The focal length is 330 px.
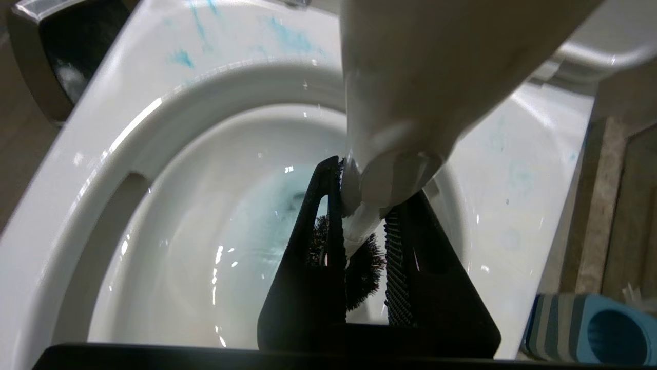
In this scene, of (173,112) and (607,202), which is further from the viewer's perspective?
(607,202)

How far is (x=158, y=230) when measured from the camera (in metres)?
0.326

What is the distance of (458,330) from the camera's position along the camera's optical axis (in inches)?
2.67

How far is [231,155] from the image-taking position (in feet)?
1.169

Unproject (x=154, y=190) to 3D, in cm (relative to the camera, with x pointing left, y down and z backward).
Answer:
(16.7, 0.6, -31.3)

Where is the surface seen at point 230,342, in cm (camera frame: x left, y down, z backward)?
(10.5, 16.8, -35.0)

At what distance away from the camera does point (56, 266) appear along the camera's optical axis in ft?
0.772

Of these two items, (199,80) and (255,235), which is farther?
(255,235)

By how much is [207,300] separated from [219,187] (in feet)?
0.405

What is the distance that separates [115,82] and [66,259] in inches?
5.72

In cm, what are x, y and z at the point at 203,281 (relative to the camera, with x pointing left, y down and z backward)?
(13.8, 10.6, -36.1)

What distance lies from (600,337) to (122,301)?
591 mm

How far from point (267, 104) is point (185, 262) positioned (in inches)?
7.38

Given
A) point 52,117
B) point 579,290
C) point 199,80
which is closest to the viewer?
point 199,80

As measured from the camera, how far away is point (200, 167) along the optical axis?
0.342 meters

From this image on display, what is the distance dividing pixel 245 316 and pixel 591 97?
1.305ft

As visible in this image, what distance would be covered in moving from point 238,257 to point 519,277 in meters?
0.290

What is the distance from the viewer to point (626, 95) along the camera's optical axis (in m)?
0.623

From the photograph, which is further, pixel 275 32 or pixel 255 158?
pixel 255 158

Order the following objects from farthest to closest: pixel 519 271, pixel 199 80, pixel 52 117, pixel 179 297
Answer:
1. pixel 52 117
2. pixel 179 297
3. pixel 199 80
4. pixel 519 271

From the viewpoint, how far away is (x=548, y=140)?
0.264m

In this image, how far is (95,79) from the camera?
27.6 cm

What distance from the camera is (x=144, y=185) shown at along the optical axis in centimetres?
30.3
